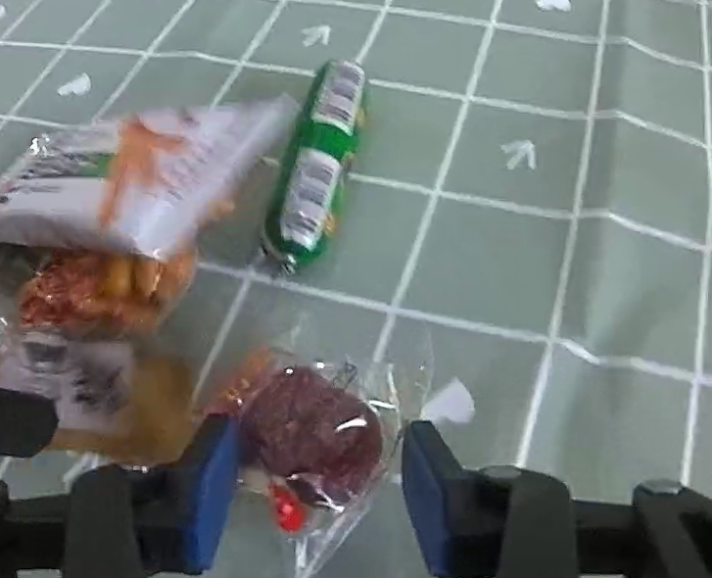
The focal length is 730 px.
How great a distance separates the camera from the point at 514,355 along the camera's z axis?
202 mm

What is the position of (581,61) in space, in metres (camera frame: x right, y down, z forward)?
(0.090, -0.089, 0.271)

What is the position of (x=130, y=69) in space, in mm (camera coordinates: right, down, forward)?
(-96, -94, 293)

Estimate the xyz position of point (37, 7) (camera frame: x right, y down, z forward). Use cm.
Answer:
(-16.4, -14.6, 33.5)

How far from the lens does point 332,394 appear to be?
13.8 centimetres

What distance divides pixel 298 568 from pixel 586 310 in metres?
0.109

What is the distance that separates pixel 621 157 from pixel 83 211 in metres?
0.175

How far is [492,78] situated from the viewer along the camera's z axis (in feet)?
0.883

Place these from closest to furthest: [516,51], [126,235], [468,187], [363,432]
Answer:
1. [363,432]
2. [126,235]
3. [468,187]
4. [516,51]

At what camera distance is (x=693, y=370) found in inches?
7.64

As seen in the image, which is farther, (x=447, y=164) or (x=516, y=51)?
(x=516, y=51)

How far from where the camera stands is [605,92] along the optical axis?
25.9 cm

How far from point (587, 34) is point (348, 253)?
0.476 ft

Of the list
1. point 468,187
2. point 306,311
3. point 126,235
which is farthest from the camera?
point 468,187

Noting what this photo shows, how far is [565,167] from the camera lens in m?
0.240

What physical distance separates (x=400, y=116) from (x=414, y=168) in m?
0.027

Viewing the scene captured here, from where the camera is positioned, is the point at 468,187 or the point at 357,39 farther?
the point at 357,39

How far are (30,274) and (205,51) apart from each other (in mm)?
123

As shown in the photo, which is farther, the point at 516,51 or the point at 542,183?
the point at 516,51

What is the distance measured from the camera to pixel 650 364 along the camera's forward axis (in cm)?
19.6

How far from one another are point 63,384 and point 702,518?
0.531ft

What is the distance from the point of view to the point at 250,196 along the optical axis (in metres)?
0.245

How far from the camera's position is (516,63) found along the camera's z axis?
27.3 centimetres
